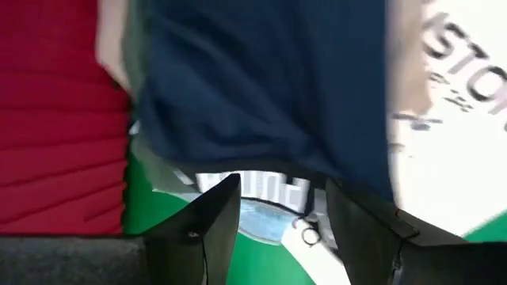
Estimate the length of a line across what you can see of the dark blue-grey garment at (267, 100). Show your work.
Real size ≈ 17.2 cm
Opposite edges: (140, 100), (385, 100)
Apparent size = 385 - 140 = 245 px
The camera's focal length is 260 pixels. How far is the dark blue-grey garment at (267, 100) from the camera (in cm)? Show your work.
Depth = focal length * real size / apparent size = 260 * 17.2 / 245 = 18.3 cm
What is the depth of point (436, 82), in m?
0.24
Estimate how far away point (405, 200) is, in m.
0.26
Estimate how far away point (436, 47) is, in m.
0.23
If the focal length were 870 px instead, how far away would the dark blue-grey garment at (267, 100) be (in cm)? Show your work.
Depth = focal length * real size / apparent size = 870 * 17.2 / 245 = 61.1 cm
